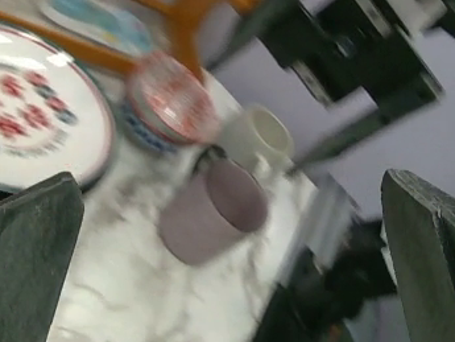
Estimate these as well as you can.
Compared with the fingertips, the mauve mug at pixel (x=202, y=230) sits off to the side by 4 centimeters to the left.
Relative to the camera, the mauve mug at pixel (x=202, y=230) sits at a depth of 51 centimeters.
